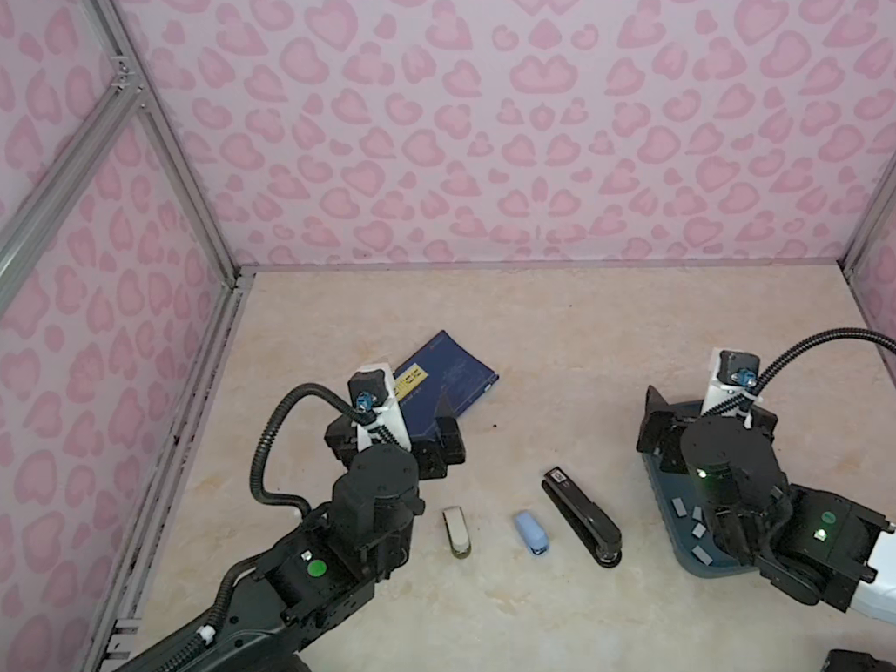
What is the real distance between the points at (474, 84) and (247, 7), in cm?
33.3
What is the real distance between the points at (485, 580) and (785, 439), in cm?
50.2
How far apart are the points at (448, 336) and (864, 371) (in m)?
0.694
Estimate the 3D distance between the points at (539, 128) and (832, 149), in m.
0.489
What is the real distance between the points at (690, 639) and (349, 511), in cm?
52.2
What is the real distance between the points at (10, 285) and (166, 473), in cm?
41.8
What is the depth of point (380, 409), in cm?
62.0
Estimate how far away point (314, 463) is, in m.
0.980
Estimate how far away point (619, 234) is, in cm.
121.2
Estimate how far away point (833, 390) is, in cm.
105.8
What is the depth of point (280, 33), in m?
0.931
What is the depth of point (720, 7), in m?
0.909
